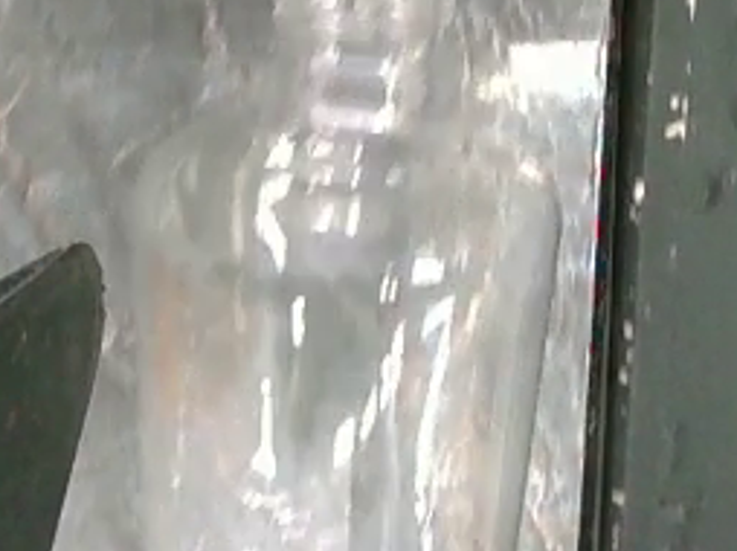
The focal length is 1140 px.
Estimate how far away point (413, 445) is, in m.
0.245
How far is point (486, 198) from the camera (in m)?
0.225
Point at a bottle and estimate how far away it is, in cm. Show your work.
Location: (346, 239)
Opposite edges: (140, 381), (538, 381)
Size in the image = 538 − 140 = 398 px
True size ≈ 8.4 cm
Depth = focal length × true size / size in the image = 1140 × 8.4 / 398 = 24.1 cm
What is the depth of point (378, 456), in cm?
24.6
